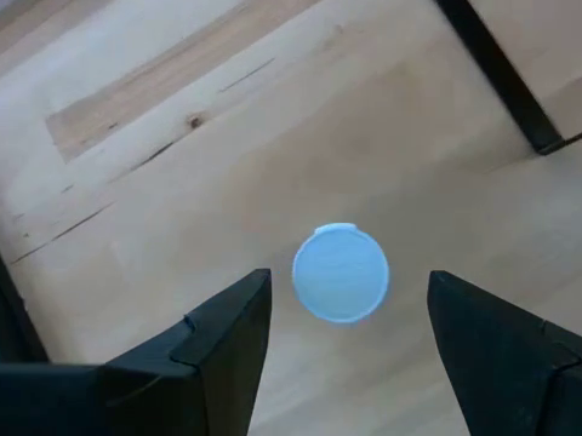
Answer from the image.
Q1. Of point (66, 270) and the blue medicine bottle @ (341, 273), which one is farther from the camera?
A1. point (66, 270)

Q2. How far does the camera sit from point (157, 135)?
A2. 0.178 m

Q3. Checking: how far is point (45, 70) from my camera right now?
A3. 0.190 m

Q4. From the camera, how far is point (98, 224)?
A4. 0.181 m

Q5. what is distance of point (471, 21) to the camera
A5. 0.154 m

